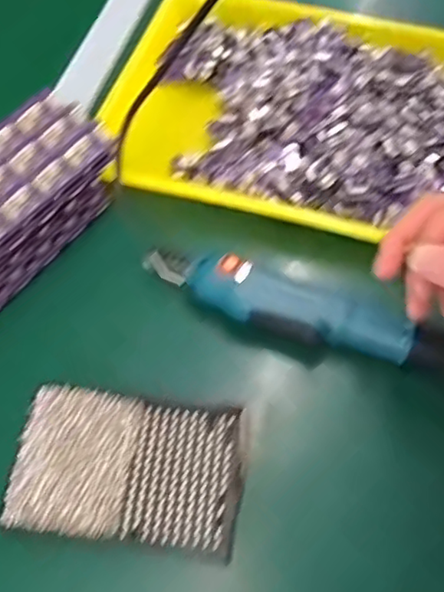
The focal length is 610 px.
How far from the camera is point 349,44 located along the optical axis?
55.4 cm

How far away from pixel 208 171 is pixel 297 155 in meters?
0.073

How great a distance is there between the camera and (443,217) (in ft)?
1.098

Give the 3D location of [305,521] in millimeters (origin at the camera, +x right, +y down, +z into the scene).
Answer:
(69, 185, 520)

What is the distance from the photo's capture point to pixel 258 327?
0.422m

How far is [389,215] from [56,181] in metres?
0.249

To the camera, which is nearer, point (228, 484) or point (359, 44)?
point (228, 484)

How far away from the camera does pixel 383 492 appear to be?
50.9 centimetres

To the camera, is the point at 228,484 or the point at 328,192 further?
the point at 328,192

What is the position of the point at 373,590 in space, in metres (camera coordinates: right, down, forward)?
(0.118, 0.230, 0.496)

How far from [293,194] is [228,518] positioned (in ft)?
0.805

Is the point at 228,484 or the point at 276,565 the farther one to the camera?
the point at 276,565

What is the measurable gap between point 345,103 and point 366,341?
0.658 feet

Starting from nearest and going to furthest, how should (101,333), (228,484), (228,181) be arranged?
1. (228,484)
2. (228,181)
3. (101,333)

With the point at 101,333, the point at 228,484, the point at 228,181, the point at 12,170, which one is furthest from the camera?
the point at 101,333

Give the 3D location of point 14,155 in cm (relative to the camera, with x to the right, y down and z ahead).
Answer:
(-14.9, -10.1, 43.4)

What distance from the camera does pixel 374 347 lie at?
41.2 cm

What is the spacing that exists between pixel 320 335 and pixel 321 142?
0.547ft

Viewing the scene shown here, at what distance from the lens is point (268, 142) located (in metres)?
0.506

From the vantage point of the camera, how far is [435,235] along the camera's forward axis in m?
0.333

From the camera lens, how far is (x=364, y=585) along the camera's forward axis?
1.633 feet

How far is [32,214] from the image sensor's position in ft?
1.377

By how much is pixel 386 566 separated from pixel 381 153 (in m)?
0.325
